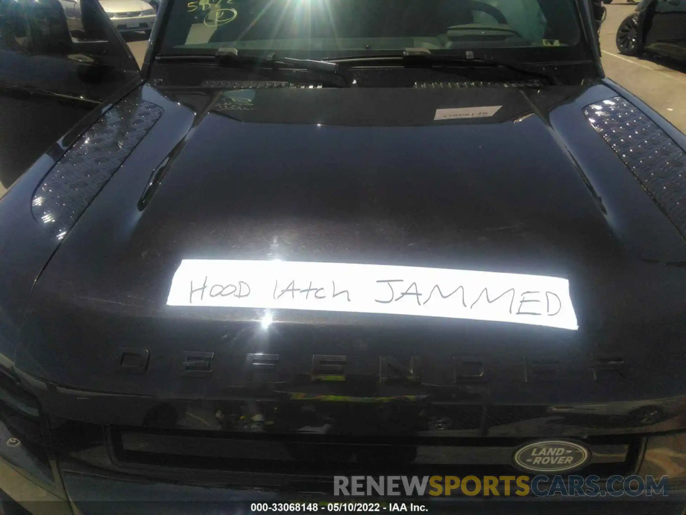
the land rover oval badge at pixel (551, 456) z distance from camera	1.57 meters
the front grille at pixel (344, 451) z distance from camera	1.59 meters
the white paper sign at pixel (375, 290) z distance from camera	1.62 meters
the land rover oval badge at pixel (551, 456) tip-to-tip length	0.12 meters
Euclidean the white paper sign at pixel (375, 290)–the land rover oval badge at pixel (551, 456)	0.38 meters
